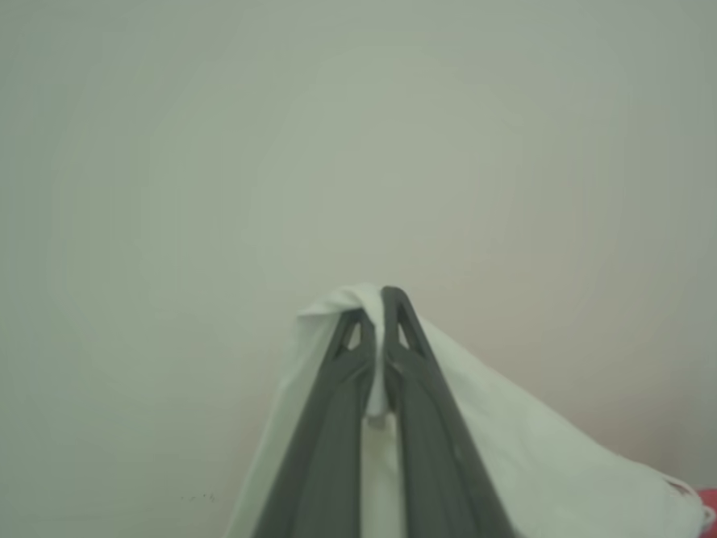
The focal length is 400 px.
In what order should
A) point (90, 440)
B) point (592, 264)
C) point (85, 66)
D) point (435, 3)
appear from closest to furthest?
point (85, 66) → point (90, 440) → point (435, 3) → point (592, 264)

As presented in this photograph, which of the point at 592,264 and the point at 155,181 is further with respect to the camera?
the point at 592,264

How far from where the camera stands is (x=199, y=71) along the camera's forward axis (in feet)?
0.709

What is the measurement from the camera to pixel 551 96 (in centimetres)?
29.2

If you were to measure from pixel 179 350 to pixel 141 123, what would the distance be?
129mm

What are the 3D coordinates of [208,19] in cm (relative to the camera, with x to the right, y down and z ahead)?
(-8.5, -14.2, 21.7)

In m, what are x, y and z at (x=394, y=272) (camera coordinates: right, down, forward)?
(0.024, 0.002, 0.261)

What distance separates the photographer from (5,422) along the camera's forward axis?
0.693 ft

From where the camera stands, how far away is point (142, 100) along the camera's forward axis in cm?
21.0

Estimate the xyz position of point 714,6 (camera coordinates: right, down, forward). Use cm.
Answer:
(36.3, -26.6, 36.9)

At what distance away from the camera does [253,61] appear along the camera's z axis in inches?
8.87

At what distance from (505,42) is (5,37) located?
12.09 inches

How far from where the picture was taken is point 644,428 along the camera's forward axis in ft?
1.111

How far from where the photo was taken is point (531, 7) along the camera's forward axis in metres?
0.289

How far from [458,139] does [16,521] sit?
1.178 feet

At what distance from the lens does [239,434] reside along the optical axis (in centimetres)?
24.5

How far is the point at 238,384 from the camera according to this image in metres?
0.241

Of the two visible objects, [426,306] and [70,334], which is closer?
[70,334]

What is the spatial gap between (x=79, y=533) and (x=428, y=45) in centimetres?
37.8

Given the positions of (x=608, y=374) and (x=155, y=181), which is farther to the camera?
(x=608, y=374)

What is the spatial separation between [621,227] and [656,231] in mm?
43

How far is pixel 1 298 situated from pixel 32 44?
134 mm

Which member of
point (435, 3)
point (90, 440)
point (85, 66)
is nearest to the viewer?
point (85, 66)
